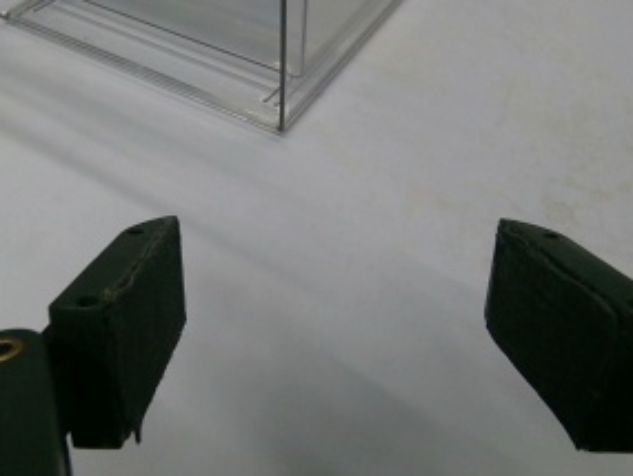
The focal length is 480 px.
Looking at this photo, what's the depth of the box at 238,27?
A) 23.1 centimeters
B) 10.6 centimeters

A

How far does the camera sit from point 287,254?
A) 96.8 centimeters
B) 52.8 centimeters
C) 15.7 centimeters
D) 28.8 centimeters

C

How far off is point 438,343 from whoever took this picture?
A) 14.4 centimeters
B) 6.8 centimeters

A

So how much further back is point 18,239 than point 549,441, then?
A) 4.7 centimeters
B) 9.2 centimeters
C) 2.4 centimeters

C

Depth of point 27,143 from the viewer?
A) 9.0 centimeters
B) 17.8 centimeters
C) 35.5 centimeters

B

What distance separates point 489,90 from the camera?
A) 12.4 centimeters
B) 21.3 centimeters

B

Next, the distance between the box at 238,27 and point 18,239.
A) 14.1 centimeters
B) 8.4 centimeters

A

